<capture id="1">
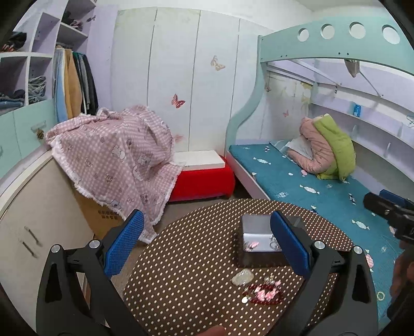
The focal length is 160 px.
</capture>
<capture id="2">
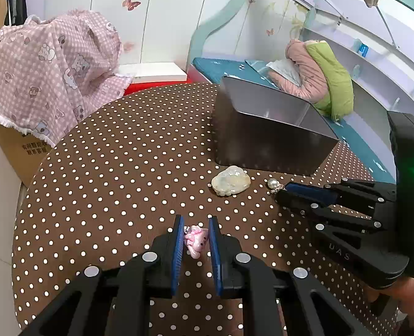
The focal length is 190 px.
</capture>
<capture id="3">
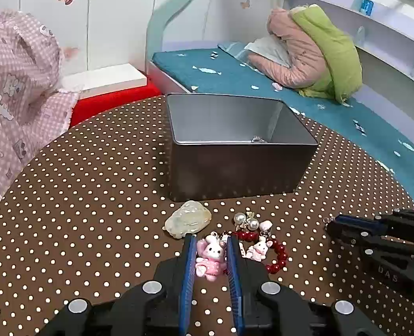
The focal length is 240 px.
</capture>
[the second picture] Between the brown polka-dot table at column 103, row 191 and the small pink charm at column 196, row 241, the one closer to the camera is the small pink charm.
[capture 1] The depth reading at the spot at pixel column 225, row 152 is 1.65 m.
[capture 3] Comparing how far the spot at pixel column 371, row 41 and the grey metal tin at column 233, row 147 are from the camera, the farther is the spot at pixel column 371, row 41.
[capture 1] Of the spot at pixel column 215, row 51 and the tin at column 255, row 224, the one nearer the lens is the tin at column 255, row 224.
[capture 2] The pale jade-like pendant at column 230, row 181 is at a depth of 0.18 m.
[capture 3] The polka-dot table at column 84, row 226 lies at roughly 0.19 m from the camera.
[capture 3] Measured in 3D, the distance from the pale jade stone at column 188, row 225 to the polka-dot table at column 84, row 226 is 0.09 m.
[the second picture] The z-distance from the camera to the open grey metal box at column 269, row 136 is 0.18 m.
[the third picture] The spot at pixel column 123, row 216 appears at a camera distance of 0.21 m.
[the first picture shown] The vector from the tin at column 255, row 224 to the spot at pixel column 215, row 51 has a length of 1.45 m.
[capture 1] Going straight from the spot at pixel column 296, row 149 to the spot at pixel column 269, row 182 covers 0.59 m.
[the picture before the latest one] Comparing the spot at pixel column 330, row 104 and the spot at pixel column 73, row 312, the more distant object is the spot at pixel column 330, row 104.
